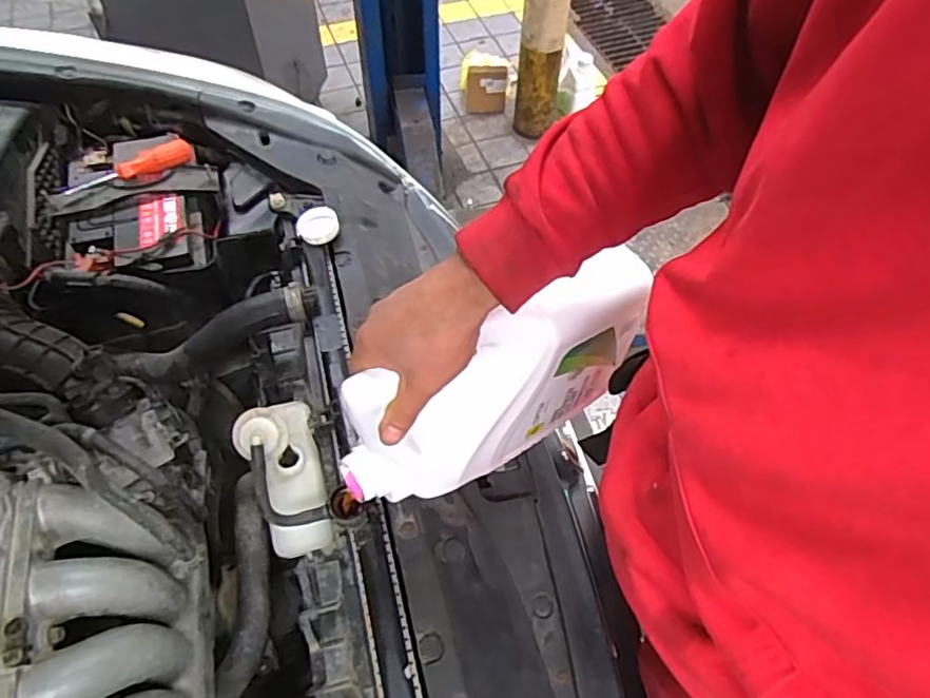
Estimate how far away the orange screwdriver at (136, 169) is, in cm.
85.5
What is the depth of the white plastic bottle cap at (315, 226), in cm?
82.7
